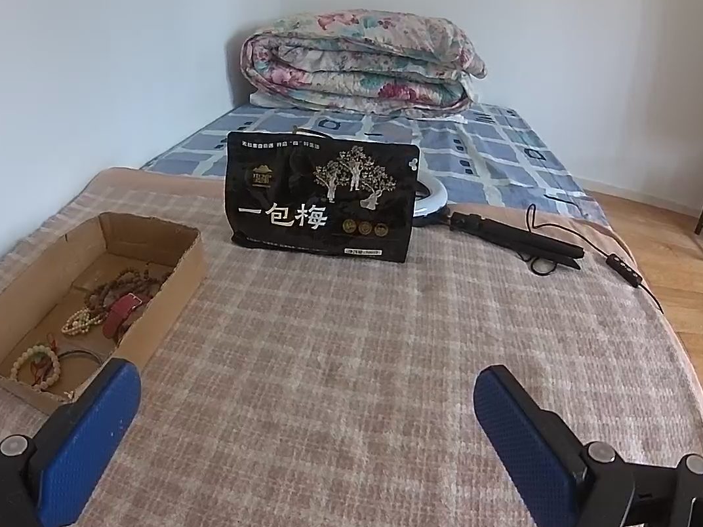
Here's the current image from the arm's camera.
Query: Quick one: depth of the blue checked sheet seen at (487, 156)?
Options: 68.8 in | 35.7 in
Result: 35.7 in
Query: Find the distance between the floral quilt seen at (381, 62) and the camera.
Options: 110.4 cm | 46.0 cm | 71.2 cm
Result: 110.4 cm
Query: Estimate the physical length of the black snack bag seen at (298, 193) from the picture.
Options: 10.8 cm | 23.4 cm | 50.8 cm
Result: 23.4 cm
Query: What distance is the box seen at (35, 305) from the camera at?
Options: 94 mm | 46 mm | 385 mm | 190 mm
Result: 385 mm
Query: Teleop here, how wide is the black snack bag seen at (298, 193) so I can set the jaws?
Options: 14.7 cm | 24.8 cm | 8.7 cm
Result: 14.7 cm
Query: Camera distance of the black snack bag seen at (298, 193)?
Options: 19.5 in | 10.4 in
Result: 19.5 in
